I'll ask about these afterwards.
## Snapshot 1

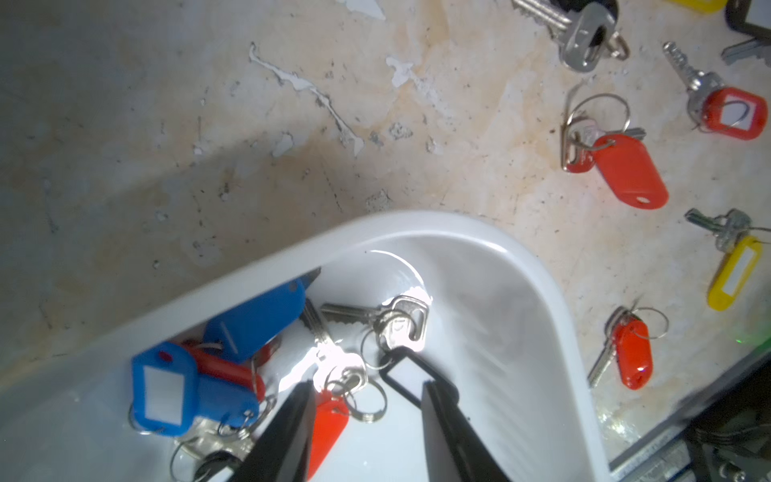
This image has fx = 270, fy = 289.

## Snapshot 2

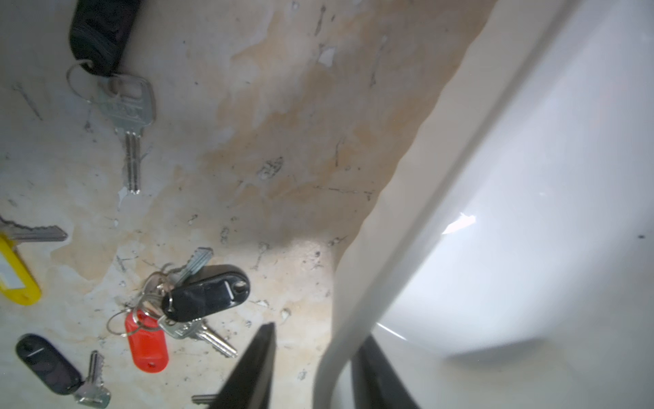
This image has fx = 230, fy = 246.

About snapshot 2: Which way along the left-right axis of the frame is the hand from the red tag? right
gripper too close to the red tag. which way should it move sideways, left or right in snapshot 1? left
